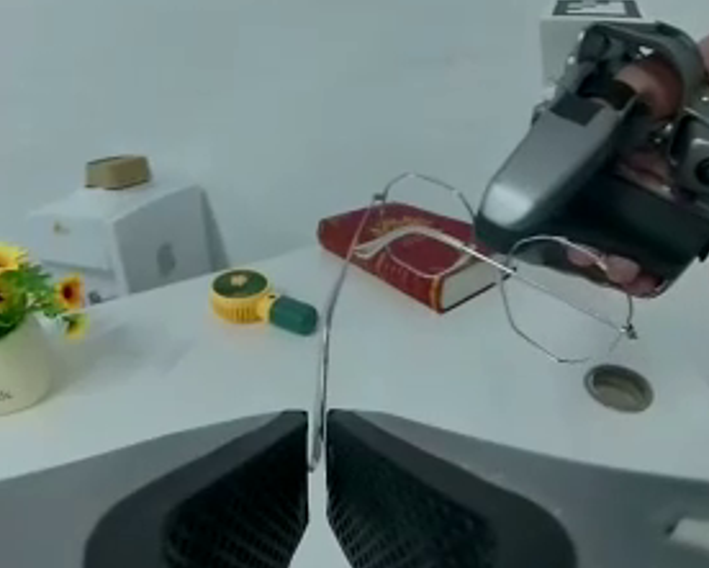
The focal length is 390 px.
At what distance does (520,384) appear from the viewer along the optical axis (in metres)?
0.37

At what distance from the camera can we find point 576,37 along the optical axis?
6.94 inches

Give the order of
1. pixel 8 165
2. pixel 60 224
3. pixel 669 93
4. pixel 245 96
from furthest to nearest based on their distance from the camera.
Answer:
pixel 8 165, pixel 245 96, pixel 60 224, pixel 669 93

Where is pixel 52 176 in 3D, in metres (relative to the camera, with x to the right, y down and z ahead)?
(-0.957, -0.313, 0.991)

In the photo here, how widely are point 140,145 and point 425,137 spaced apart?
27.83 inches

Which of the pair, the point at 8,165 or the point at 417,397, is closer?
the point at 417,397

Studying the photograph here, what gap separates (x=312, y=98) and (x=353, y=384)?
0.58 metres

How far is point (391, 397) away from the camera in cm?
36.5

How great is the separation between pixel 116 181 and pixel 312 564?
766 millimetres

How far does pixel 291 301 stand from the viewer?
1.484 ft

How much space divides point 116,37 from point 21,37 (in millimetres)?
457

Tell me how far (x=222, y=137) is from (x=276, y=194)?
0.18 meters

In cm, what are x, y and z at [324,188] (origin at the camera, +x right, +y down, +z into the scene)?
(-6.1, -20.0, 80.0)

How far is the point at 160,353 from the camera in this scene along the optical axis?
1.361 ft

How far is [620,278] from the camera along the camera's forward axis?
173 millimetres

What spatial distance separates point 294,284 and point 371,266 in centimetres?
11.4

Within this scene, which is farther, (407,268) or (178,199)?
(178,199)

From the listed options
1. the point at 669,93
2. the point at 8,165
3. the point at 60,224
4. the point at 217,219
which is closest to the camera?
the point at 669,93

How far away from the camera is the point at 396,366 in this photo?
0.40 metres

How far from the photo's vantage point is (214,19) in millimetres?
675

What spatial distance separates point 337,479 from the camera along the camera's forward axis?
11.0 cm

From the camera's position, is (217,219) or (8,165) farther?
(8,165)

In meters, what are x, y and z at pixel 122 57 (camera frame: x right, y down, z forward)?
(-0.579, -0.550, 0.760)
